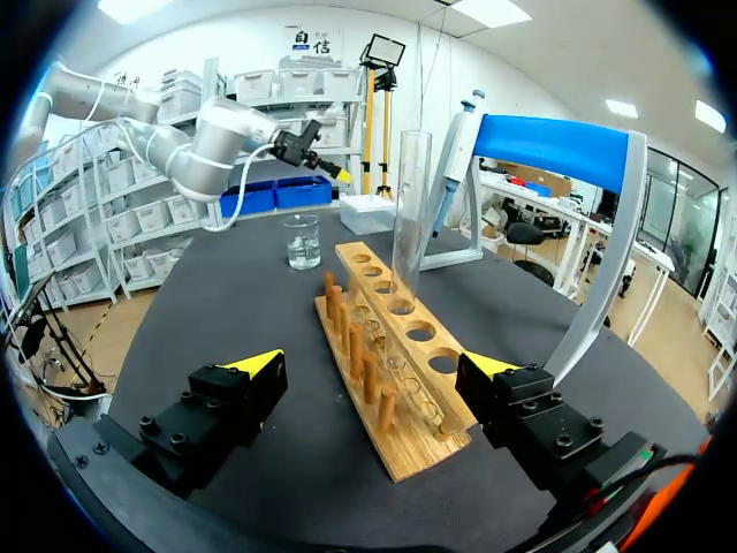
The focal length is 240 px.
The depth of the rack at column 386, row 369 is 9 inches.
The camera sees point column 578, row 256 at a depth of 49 inches.
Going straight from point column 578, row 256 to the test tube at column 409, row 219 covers 71 inches.
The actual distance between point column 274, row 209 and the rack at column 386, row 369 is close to 66 inches.
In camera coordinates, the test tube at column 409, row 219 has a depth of 6 inches.
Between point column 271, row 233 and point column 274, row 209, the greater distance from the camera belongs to point column 274, row 209.
